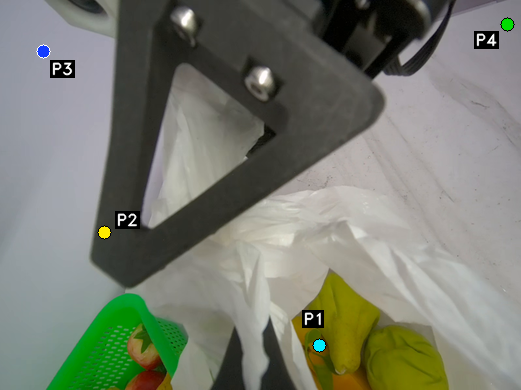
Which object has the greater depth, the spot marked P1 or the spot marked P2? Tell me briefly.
The spot marked P1 is the farther one.
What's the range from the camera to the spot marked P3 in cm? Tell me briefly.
Close to 34.8 cm.
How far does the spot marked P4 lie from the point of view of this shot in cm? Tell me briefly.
32.1 cm.
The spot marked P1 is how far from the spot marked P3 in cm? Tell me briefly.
Just about 56.5 cm.
